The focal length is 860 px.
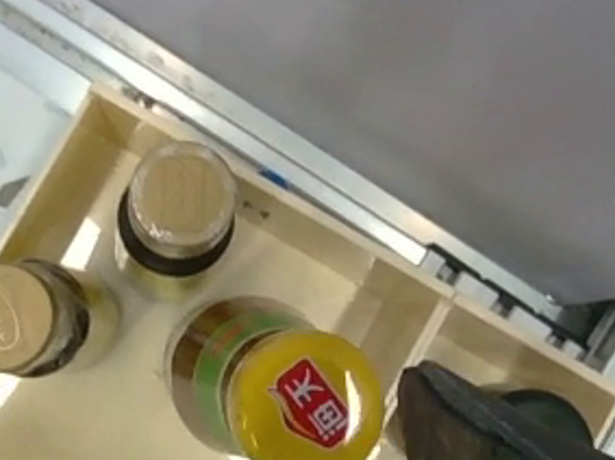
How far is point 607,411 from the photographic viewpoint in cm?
32.2

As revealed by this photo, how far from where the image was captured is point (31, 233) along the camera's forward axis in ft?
1.03

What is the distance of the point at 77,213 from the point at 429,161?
0.15m

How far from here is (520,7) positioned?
9.24 inches

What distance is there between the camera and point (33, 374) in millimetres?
232

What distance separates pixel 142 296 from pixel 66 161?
0.251 feet

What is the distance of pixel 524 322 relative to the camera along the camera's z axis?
16.53 inches

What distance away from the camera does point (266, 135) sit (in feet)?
1.36

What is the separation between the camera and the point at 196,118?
1.330ft

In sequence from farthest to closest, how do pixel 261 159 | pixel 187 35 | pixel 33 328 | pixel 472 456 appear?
pixel 261 159 → pixel 187 35 → pixel 33 328 → pixel 472 456

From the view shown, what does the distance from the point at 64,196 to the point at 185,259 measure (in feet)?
0.35

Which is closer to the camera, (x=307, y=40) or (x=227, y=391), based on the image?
(x=227, y=391)

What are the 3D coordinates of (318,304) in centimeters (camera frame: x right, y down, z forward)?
(0.4, 3.3, 37.7)

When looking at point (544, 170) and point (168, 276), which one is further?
point (544, 170)

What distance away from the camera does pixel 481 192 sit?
375 mm

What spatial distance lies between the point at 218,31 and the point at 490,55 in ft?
0.45

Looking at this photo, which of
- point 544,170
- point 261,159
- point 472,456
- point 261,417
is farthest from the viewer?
point 261,159

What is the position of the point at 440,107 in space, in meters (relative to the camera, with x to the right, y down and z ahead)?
(0.046, -0.044, 0.318)

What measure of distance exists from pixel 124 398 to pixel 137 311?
3.8cm

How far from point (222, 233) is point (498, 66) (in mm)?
101

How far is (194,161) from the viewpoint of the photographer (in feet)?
0.73

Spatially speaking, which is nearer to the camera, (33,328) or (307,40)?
(33,328)

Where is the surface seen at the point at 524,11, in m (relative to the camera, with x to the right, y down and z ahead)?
(0.055, -0.056, 0.234)
